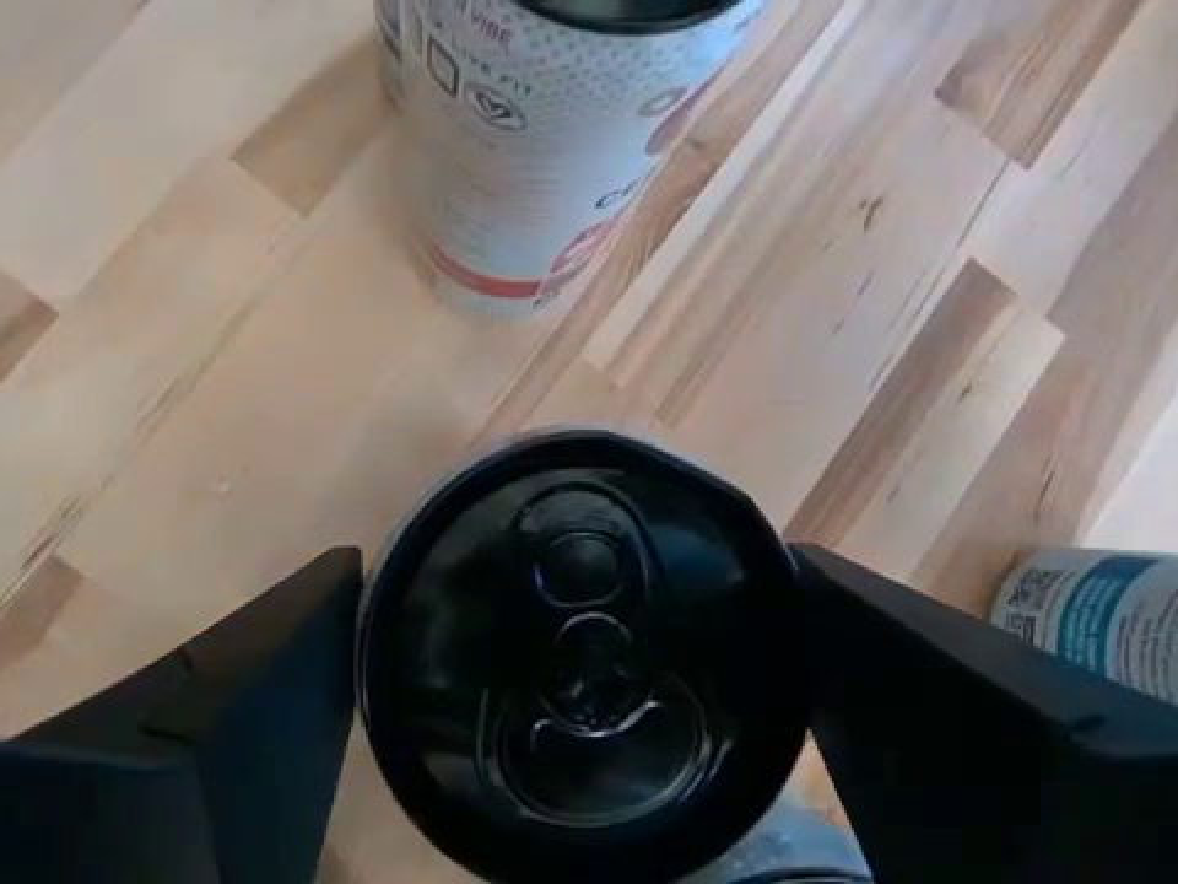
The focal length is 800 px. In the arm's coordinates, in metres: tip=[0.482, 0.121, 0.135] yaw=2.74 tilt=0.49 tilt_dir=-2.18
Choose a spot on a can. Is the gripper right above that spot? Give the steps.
Can: pixel (1159, 617)
Going straight down, the gripper lands at: (583, 578)
Offset right in the picture ≈ 0.165 m
Offset up in the picture ≈ -0.015 m
Picture right, in the arm's axes = (cos(yaw), sin(yaw)) = (cos(2.74), sin(2.74)) = (-0.920, 0.391)
Picture up, in the arm's axes = (-sin(yaw), cos(yaw)) = (-0.391, -0.920)
Move = offset right × picture right + offset up × picture up = 0.165 × (-0.920, 0.391) + (-0.015) × (-0.391, -0.920) = (-0.146, 0.078) m
Target = tip + move = (0.482, 0.121) + (-0.146, 0.078) = (0.336, 0.199) m
Length of the move = √((-0.146)² + 0.078²) = 0.166 m
Lined up (within 0.02 m)? 0.166 ≥ 0.02, so no
